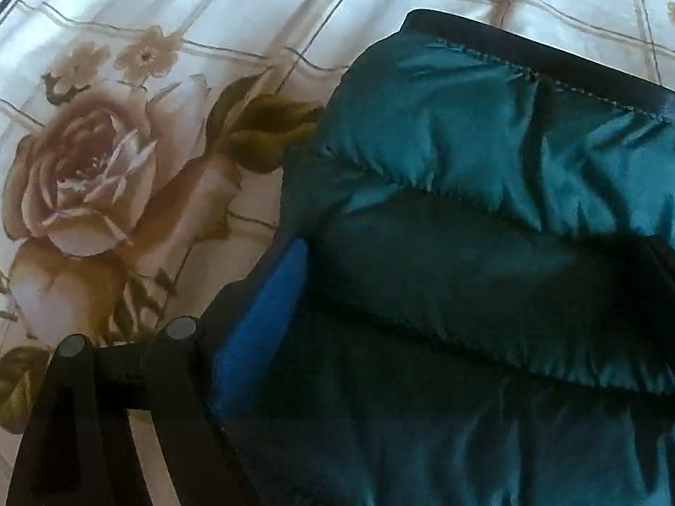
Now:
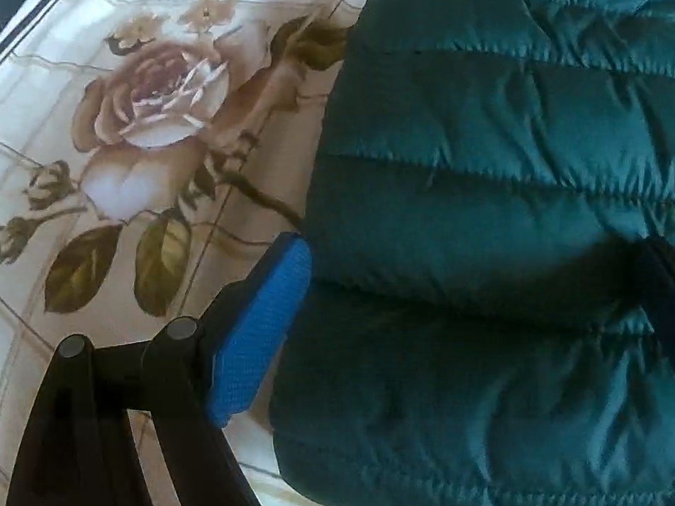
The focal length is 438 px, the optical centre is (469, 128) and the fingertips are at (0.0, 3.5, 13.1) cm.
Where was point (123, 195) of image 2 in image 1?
[48, 314]
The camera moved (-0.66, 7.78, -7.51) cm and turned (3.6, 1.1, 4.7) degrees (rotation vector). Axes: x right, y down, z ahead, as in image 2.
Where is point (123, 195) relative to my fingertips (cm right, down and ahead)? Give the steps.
Same point in image 1: (48, 314)
Lens distortion: too large to triangulate
Estimated depth ≈ 18.7 cm
Right of the camera ≈ -19.5 cm
Down from the camera ≈ 3.8 cm
Offset = (right, down, depth) - fingertips = (-19.5, 3.8, 18.7) - (0.0, 3.5, 13.1) = (-19.5, 0.3, 5.6) cm
Between the fingers? no
